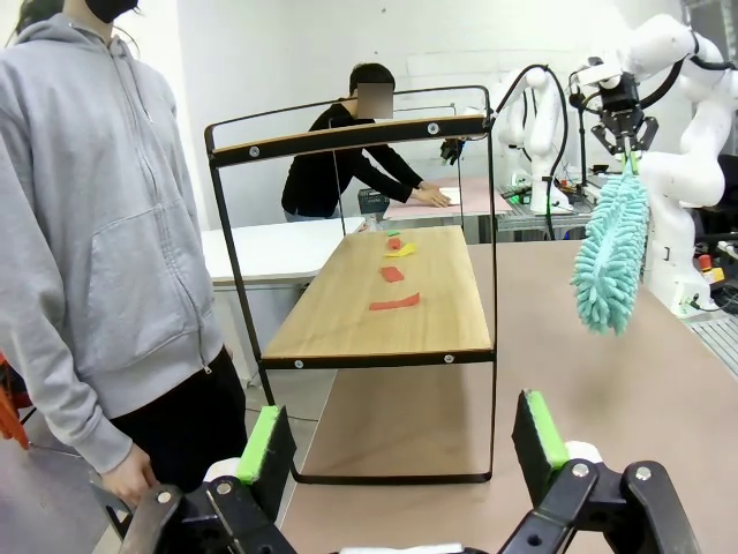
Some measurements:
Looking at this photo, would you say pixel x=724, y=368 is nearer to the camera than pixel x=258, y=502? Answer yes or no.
No.

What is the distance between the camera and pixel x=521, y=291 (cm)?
78.9 centimetres.

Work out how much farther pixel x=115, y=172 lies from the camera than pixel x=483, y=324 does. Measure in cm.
6.3 centimetres.

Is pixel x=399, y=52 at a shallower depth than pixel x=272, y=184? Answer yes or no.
No.

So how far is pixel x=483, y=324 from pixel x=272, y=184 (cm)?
231.2 centimetres.

